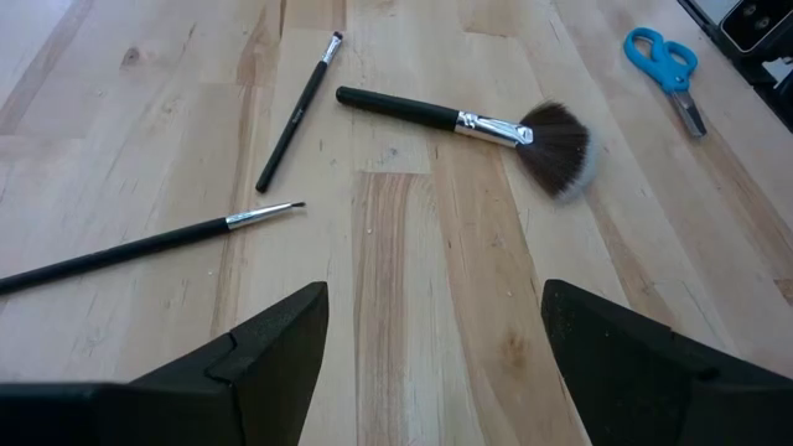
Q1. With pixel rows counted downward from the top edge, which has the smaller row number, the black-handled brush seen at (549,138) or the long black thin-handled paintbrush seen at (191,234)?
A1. The black-handled brush.

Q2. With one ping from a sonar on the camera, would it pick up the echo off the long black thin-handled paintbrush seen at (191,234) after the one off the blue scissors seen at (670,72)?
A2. No.

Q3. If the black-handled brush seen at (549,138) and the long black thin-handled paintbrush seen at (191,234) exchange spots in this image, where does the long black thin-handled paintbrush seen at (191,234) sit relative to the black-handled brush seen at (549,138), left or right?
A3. Right.

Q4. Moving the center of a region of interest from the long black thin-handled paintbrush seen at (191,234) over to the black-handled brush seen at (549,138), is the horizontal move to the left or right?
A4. Right.

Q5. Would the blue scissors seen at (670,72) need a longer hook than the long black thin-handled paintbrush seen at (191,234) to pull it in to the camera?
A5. Yes.

